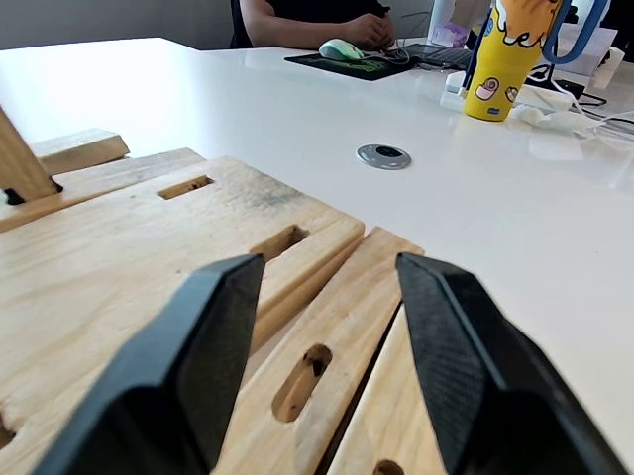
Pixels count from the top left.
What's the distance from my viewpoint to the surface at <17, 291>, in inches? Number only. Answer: 4.8
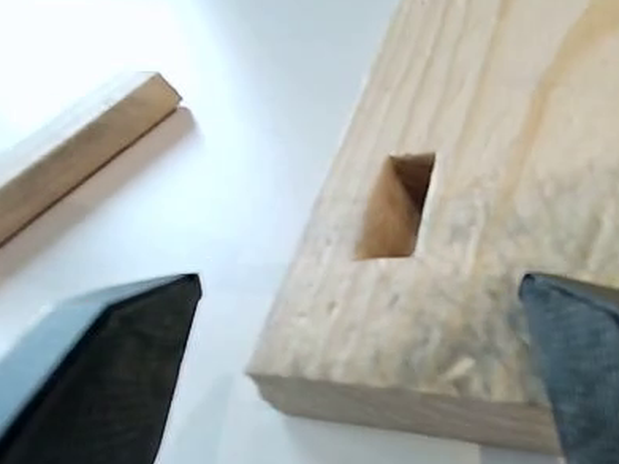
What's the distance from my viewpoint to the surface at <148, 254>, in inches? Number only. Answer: 7.4
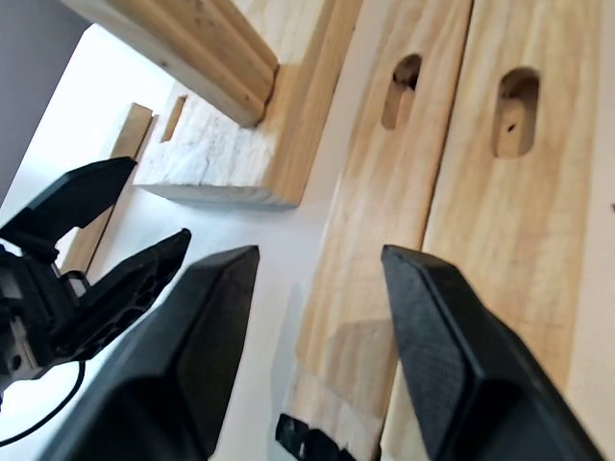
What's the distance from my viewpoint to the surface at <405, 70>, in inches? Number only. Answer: 5.3
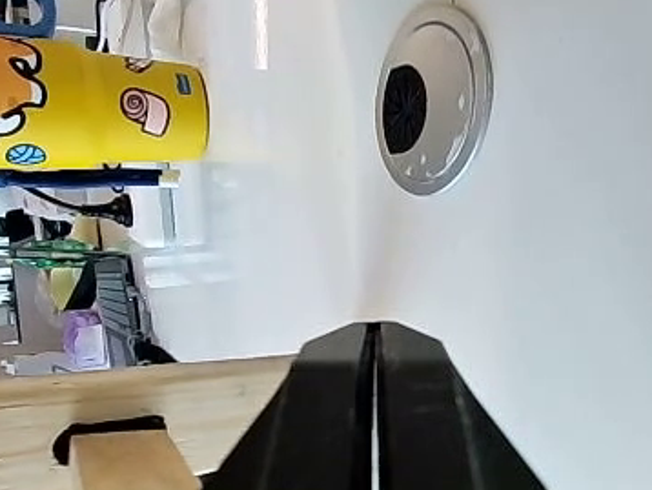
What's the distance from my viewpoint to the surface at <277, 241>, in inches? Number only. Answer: 12.5
